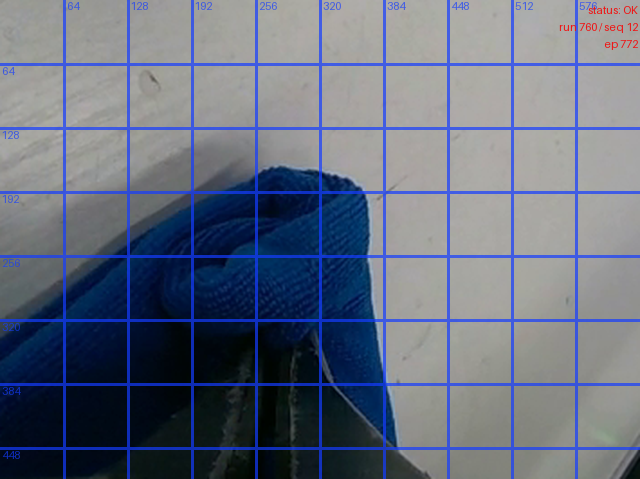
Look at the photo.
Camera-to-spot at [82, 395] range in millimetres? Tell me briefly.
Estimated at 134 mm.
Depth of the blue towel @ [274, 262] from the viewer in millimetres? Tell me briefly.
About 132 mm.
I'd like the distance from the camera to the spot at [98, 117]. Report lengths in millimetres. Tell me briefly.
Estimated at 132 mm.
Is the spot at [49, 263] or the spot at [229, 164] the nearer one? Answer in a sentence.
The spot at [49, 263] is nearer the lens.
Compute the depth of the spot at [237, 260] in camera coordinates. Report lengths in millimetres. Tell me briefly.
Close to 132 mm.
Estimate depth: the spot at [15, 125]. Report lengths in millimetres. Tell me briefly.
Roughly 122 mm.
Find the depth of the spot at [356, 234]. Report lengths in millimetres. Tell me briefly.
144 mm.
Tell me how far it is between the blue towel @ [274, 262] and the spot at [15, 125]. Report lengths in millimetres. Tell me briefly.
Approximately 52 mm.
